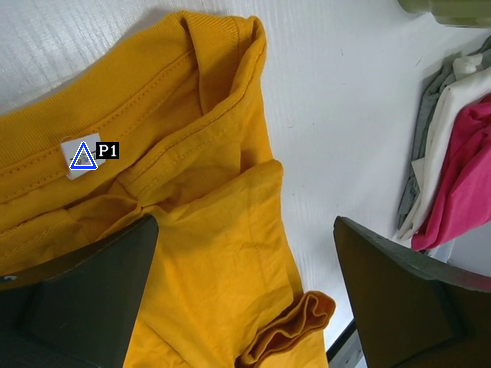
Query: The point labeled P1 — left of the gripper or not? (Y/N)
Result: Y
